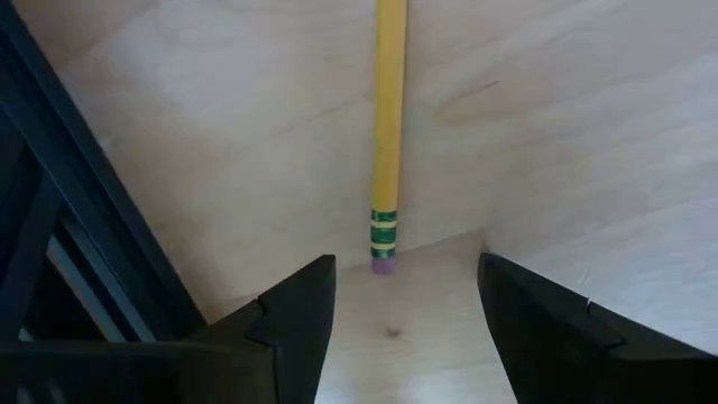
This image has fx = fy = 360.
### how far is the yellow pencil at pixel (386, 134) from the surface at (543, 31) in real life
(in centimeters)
4.4 cm.

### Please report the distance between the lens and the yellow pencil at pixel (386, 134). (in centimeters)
9.7 cm.

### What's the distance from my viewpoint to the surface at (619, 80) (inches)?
3.4 in.

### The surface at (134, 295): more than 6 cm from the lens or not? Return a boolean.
True

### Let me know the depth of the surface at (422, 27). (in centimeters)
8.9 cm.

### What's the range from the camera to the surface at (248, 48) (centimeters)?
9.7 cm.

